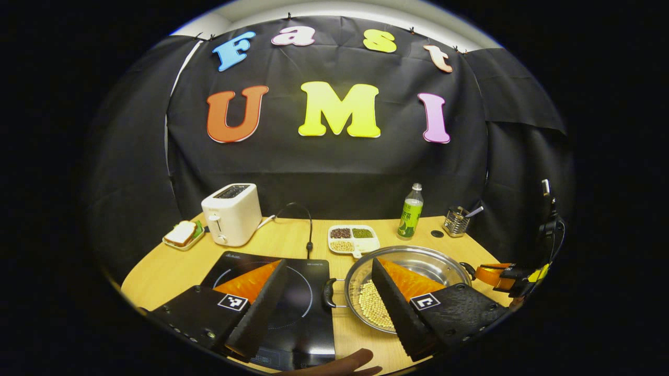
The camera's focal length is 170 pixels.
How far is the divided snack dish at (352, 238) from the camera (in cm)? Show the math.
True size: about 14.3 cm
Edges: (327, 241), (378, 241)
Size in the image = 378 - 327 = 51 px
Depth = focal length * true size / size in the image = 170 * 14.3 / 51 = 47.7 cm
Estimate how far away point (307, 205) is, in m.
0.68
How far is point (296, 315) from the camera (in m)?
0.19
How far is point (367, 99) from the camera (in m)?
0.58
